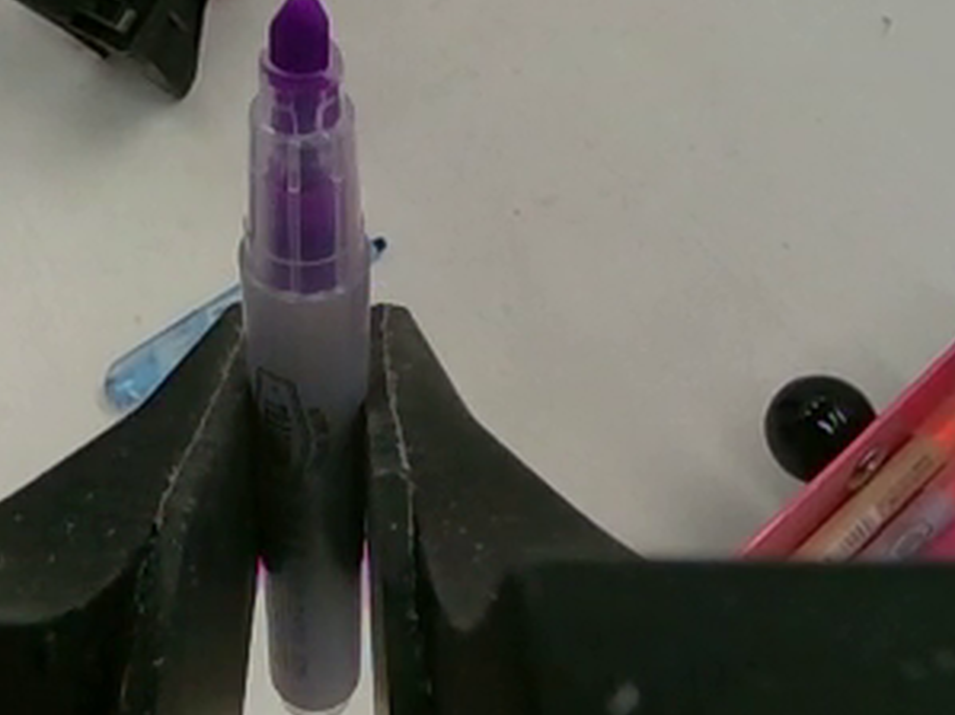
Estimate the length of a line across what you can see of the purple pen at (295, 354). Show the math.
Real span ≈ 1.1 cm
Edges: (247, 354), (368, 354)
Apparent span = 368 - 247 = 121 px
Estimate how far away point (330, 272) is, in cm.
10.4
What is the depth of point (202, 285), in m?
0.487
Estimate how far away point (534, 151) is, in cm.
51.7
